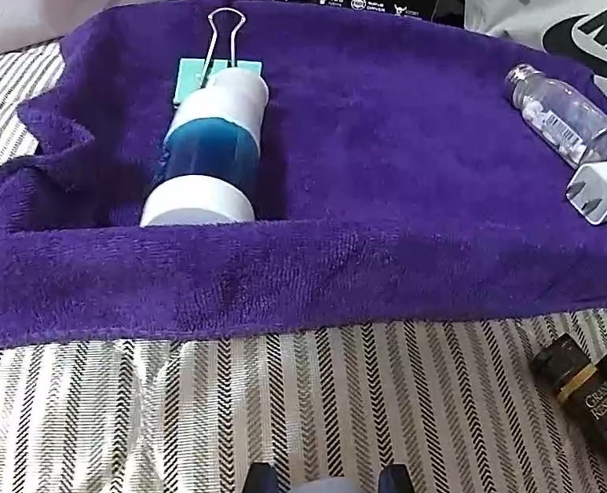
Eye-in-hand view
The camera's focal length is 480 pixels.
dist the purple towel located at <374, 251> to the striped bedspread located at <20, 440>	118 mm.
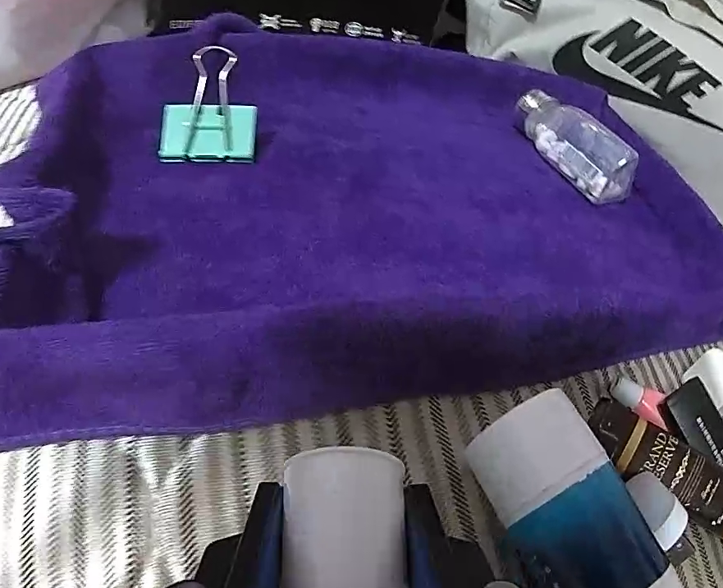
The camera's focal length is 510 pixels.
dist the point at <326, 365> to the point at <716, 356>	167 mm.
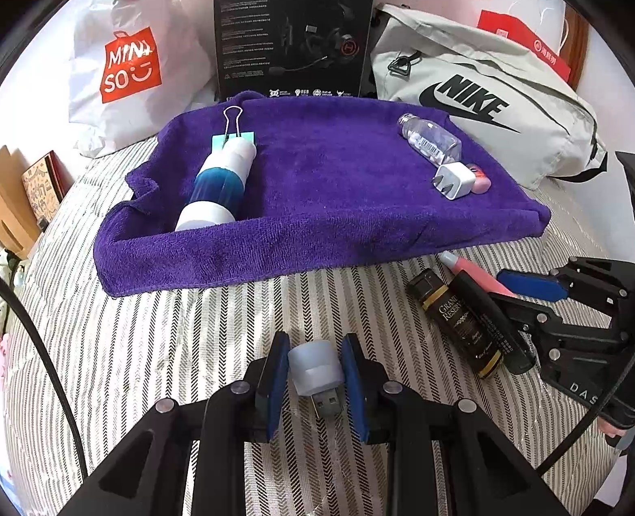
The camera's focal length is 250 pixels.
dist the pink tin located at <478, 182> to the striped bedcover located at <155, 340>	289 mm.
